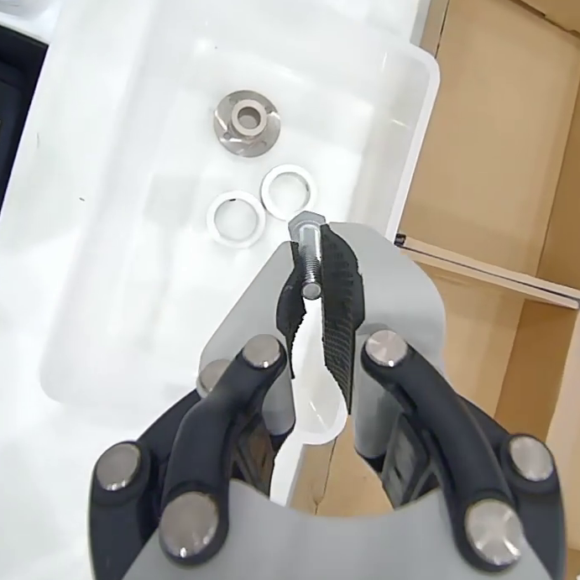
From this photo, how wide is the grey flanged hub at 247,124?
1) 2.2 in
2) 4.5 in
3) 1.1 in
4) 9.3 in
1
Checking: how far is the steel bolt at 306,258 from the grey flanged hub at 247,124?
1) 5.7 in
2) 17.6 in
3) 10.0 in
3
